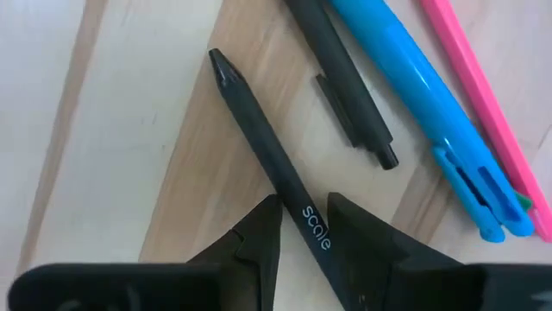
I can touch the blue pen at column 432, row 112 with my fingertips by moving 1.5 inches right, 1.5 inches up and 0.3 inches back.
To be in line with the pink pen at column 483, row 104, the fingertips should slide 2.4 inches right.
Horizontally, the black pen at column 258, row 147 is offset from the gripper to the left.
